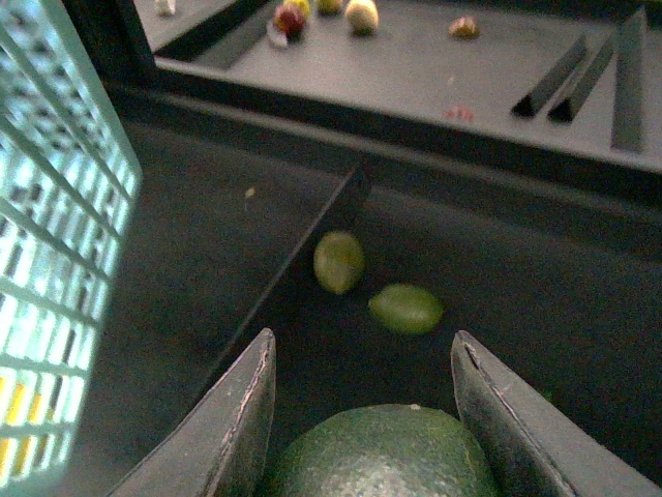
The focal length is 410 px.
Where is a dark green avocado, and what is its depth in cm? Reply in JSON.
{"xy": [384, 457], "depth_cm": 7.0}
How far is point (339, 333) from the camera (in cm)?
50.4
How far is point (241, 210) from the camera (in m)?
0.659
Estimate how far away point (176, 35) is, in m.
0.989
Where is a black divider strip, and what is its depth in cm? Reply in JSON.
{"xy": [340, 207], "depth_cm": 61.7}
